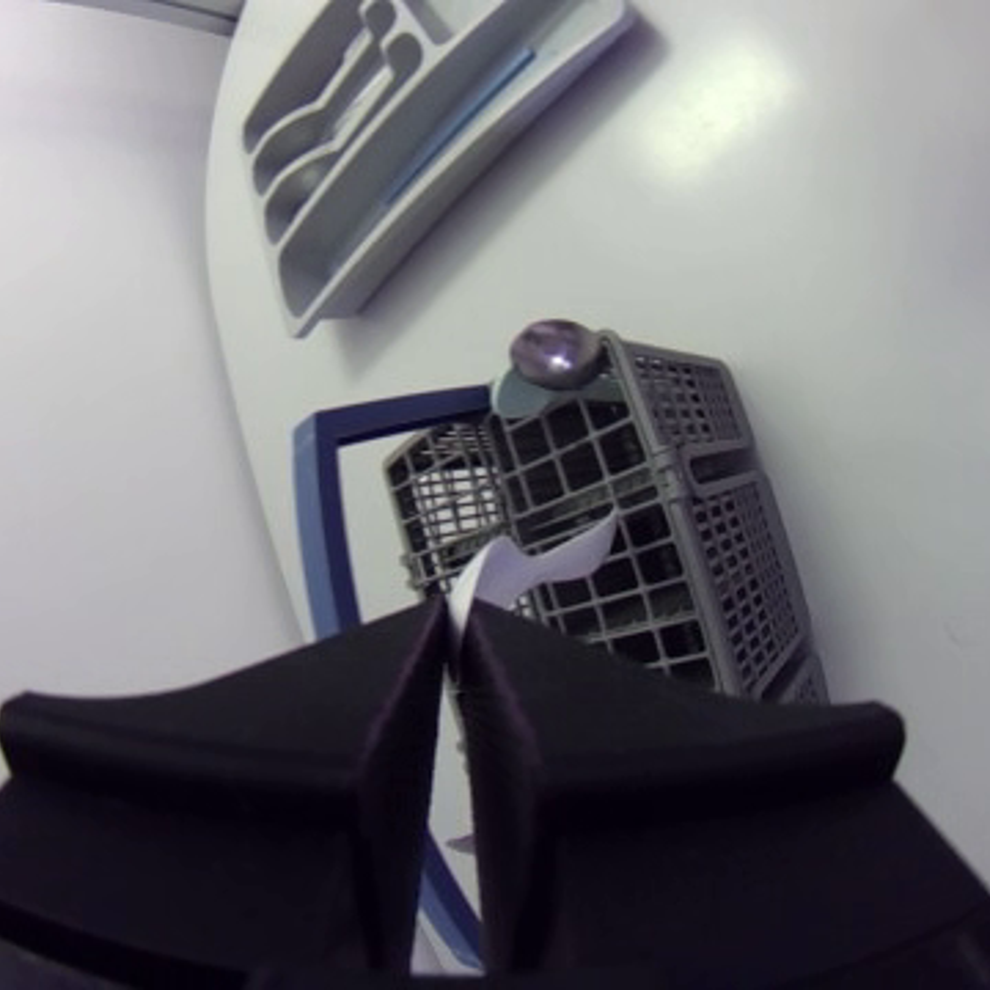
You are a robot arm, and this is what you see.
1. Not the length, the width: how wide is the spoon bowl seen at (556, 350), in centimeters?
3.4 cm.
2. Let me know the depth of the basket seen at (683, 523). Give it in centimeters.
20.1 cm.
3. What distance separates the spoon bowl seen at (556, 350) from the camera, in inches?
8.6 in.
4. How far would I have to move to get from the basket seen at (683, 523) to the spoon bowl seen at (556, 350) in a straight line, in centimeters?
7.5 cm.
